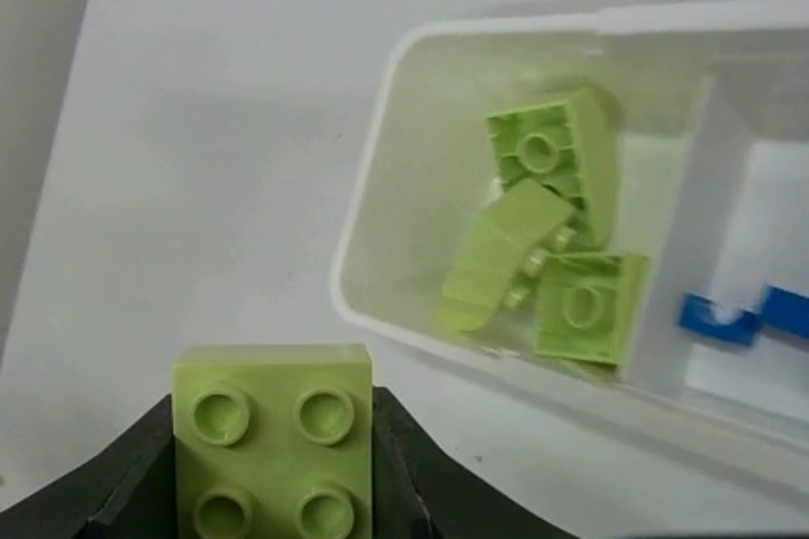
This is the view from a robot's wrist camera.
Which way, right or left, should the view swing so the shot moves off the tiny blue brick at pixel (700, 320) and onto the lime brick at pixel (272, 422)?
left
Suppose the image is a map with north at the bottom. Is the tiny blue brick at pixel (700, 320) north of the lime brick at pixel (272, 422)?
no
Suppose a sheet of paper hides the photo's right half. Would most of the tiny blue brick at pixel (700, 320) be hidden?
yes
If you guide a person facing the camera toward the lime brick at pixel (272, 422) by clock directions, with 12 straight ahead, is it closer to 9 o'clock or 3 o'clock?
3 o'clock
